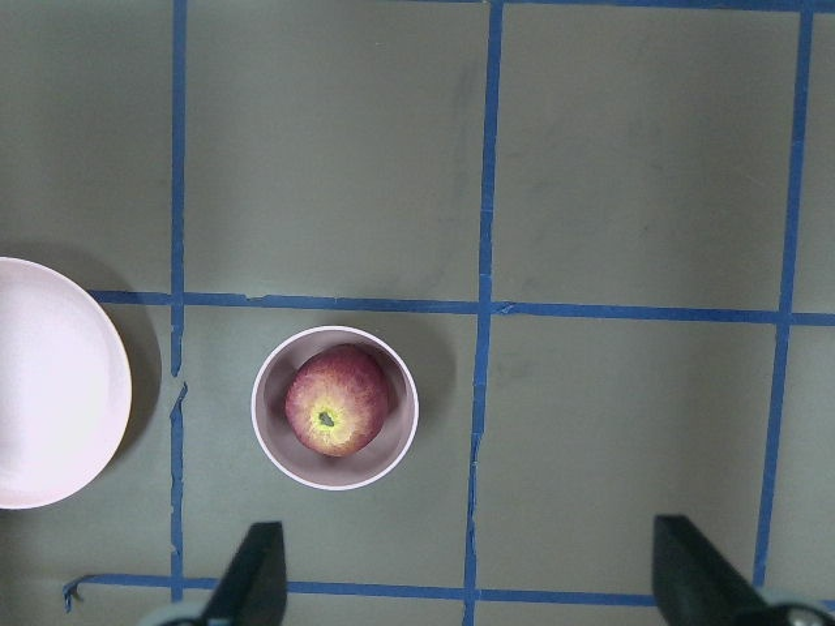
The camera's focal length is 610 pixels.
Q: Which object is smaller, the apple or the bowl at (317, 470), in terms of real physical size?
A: the apple
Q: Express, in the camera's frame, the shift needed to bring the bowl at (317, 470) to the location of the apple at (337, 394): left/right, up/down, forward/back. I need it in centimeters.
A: 1.9 centimeters to the right, then 6.0 centimeters up, then 3.1 centimeters back
